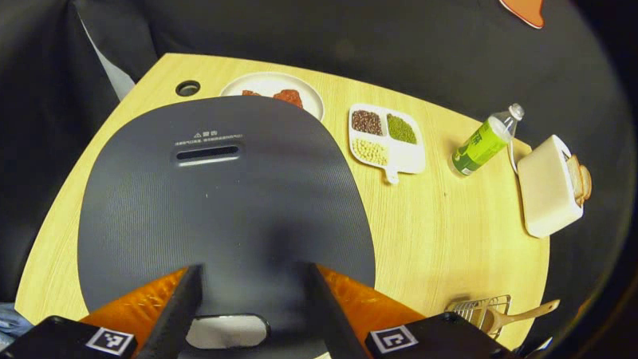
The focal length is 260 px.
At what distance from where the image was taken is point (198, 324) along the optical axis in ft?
0.395

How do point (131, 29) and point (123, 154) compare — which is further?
point (131, 29)

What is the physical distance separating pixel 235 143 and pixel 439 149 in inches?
18.54

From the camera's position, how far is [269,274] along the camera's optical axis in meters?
0.148

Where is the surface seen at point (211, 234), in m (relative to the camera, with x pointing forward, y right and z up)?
(0.151, -0.068, -0.042)

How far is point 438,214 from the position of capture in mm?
434

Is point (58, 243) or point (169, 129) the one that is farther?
point (58, 243)

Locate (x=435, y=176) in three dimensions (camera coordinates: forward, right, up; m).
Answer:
(0.476, 0.236, 0.004)

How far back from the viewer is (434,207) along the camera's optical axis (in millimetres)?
439

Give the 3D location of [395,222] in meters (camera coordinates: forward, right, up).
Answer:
(0.406, 0.131, -0.079)

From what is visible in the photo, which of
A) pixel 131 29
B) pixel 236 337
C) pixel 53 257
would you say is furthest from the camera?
pixel 131 29

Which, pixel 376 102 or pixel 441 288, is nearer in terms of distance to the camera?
pixel 441 288

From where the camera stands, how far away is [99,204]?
13.7 cm

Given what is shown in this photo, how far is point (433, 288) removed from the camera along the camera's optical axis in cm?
35.8

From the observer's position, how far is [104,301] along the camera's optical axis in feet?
0.347

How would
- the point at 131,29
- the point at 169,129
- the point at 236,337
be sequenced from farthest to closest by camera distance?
the point at 131,29
the point at 169,129
the point at 236,337

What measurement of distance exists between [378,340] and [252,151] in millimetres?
165

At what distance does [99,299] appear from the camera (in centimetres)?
10.5

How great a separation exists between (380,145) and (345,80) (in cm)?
22.9

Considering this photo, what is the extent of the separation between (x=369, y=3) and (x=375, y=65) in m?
0.186

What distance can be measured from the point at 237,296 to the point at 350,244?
0.272ft

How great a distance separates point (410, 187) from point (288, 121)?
1.032 ft

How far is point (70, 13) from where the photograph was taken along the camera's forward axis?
331mm
